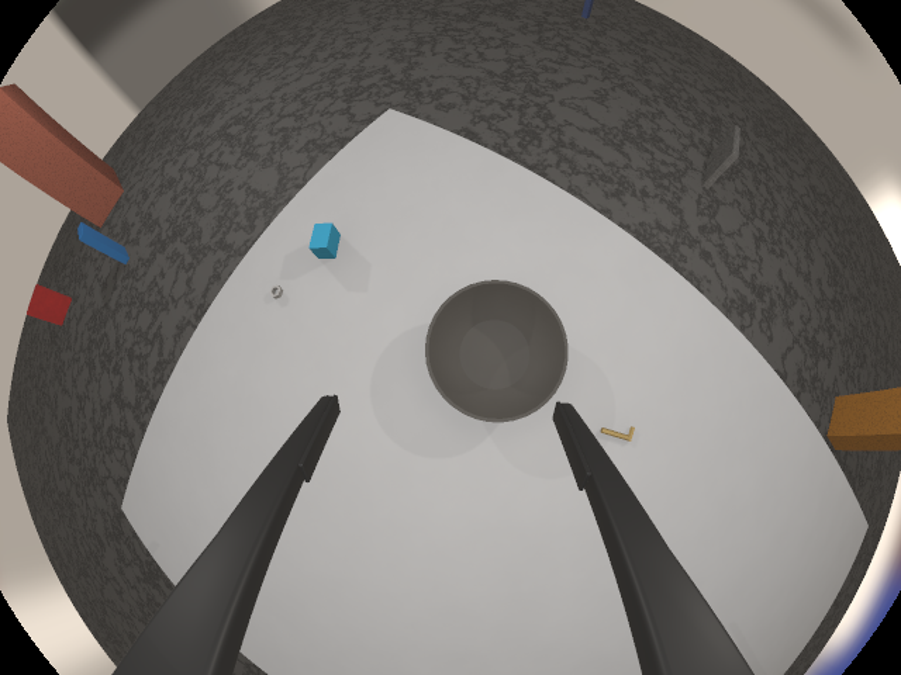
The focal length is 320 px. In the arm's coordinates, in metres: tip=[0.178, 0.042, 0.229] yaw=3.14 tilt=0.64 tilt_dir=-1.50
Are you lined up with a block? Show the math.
Block: at (324, 241)
Going straight down, the gripper lands at: (456, 405)
Offset right in the image ≈ -0.137 m
Offset up in the image ≈ 0.154 m
Image right, in the arm's axes = (cos(yaw), sin(yaw)) = (cos(3.14), sin(3.14)) = (-1.000, 0.002)
Image up, in the arm's axes = (-sin(yaw), cos(yaw)) = (-0.002, -1.000)
Move = offset right × image right + offset up × image up = -0.137 × (-1.000, 0.002) + 0.154 × (-0.002, -1.000) = (0.137, -0.154) m
Goal = tip + move = (0.178, 0.042) + (0.137, -0.154) = (0.315, -0.112) m
Length of the move = √(0.137² + (-0.154)²) = 0.206 m
Lined up (within 0.02 m)? 0.206 ≥ 0.02, so no
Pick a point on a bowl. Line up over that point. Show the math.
Bowl: at (496, 350)
Going straight down, the gripper lands at: (456, 405)
Offset right in the image ≈ 0.034 m
Offset up in the image ≈ 0.050 m
Image right, in the arm's axes = (cos(yaw), sin(yaw)) = (cos(3.14), sin(3.14)) = (-1.000, 0.002)
Image up, in the arm's axes = (-sin(yaw), cos(yaw)) = (-0.002, -1.000)
Move = offset right × image right + offset up × image up = 0.034 × (-1.000, 0.002) + 0.050 × (-0.002, -1.000) = (-0.034, -0.050) m
Goal = tip + move = (0.178, 0.042) + (-0.034, -0.050) = (0.144, -0.008) m
Length of the move = √((-0.034)² + (-0.050)²) = 0.060 m
Lined up before moving (within 0.02 m)? 0.060 ≥ 0.02, so no
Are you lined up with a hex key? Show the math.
Hex key: at (618, 435)
Going straight down, the gripper lands at: (456, 405)
Offset right in the image ≈ 0.155 m
Offset up in the image ≈ -0.031 m
Image right, in the arm's axes = (cos(yaw), sin(yaw)) = (cos(3.14), sin(3.14)) = (-1.000, 0.002)
Image up, in the arm's axes = (-sin(yaw), cos(yaw)) = (-0.002, -1.000)
Move = offset right × image right + offset up × image up = 0.155 × (-1.000, 0.002) + (-0.031) × (-0.002, -1.000) = (-0.155, 0.031) m
Goal = tip + move = (0.178, 0.042) + (-0.155, 0.031) = (0.023, 0.073) m
Length of the move = √((-0.155)² + 0.031²) = 0.158 m
Lined up (within 0.02 m)? 0.158 ≥ 0.02, so no
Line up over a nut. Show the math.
Nut: at (273, 291)
Going straight down, the gripper lands at: (456, 405)
Offset right in the image ≈ -0.204 m
Offset up in the image ≈ 0.110 m
Image right, in the arm's axes = (cos(yaw), sin(yaw)) = (cos(3.14), sin(3.14)) = (-1.000, 0.002)
Image up, in the arm's axes = (-sin(yaw), cos(yaw)) = (-0.002, -1.000)
Move = offset right × image right + offset up × image up = -0.204 × (-1.000, 0.002) + 0.110 × (-0.002, -1.000) = (0.204, -0.110) m
Goal = tip + move = (0.178, 0.042) + (0.204, -0.110) = (0.382, -0.068) m
Length of the move = √(0.204² + (-0.110)²) = 0.232 m
Lined up before moving (within 0.02 m)? 0.232 ≥ 0.02, so no
